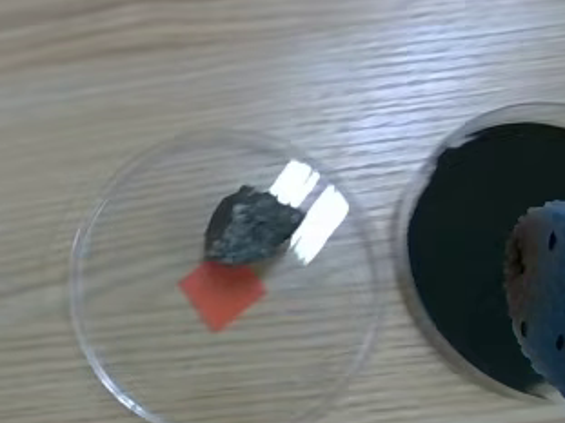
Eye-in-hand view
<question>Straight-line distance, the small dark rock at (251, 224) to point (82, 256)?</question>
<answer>around 2 inches</answer>
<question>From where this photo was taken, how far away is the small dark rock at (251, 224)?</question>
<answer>around 8 inches</answer>
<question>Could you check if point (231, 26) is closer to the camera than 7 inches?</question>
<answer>no</answer>
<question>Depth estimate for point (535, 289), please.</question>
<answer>around 4 inches</answer>
